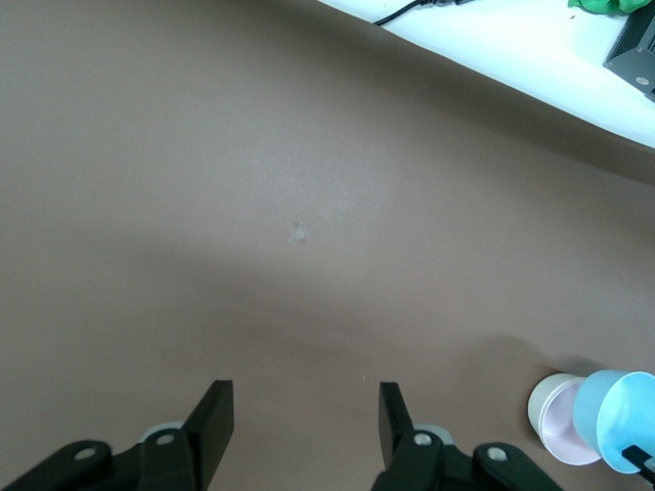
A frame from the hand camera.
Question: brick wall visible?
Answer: No.

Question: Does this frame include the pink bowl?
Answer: Yes.

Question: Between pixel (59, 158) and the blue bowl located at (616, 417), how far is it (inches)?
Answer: About 29.4 in apart.

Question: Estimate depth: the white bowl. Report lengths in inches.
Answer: Close to 21.6 in.

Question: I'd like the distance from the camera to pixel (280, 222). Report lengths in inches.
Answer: I'd say 20.1 in.

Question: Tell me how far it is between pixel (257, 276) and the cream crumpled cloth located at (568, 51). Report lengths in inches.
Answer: I don't see a cream crumpled cloth.

